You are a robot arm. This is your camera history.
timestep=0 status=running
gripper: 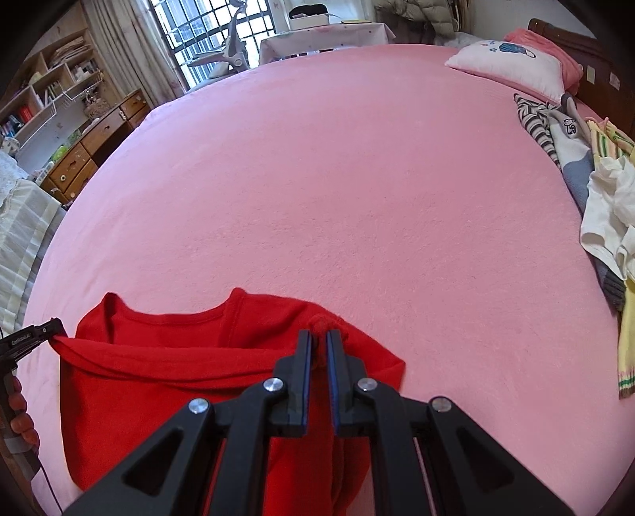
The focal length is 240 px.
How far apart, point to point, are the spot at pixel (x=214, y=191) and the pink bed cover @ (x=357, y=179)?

About 179 mm

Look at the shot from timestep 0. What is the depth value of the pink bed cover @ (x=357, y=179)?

About 248 mm

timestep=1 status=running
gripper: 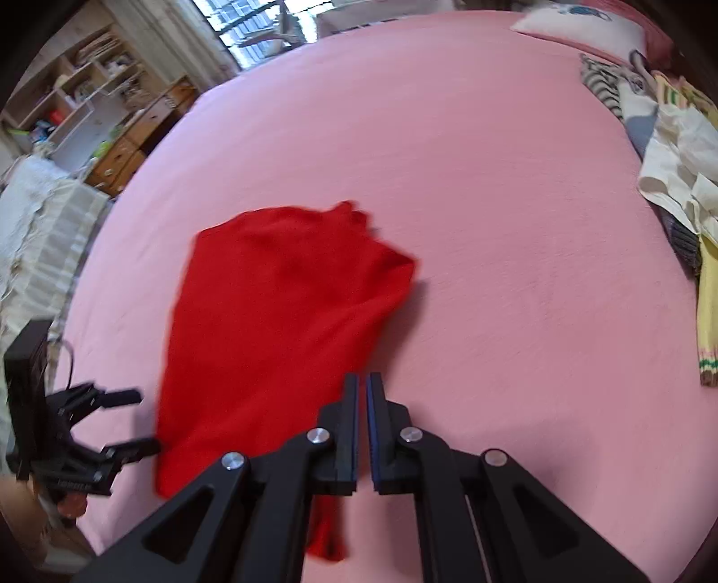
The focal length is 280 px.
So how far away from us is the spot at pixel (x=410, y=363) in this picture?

About 178 mm

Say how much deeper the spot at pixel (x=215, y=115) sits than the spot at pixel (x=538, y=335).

About 395 mm

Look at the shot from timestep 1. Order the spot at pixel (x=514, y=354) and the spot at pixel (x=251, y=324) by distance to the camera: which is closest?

The spot at pixel (x=514, y=354)

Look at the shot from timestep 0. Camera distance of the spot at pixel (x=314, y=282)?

About 198 mm

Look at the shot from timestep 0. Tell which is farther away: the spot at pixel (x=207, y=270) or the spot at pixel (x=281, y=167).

The spot at pixel (x=281, y=167)

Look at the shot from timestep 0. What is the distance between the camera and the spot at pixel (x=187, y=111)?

About 553 mm

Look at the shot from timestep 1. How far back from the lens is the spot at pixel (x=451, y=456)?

About 69 mm

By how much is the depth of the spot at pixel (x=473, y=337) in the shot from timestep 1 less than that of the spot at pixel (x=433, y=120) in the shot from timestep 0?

123 mm

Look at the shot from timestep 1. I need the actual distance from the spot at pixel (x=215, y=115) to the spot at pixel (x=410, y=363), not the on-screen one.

About 816 mm

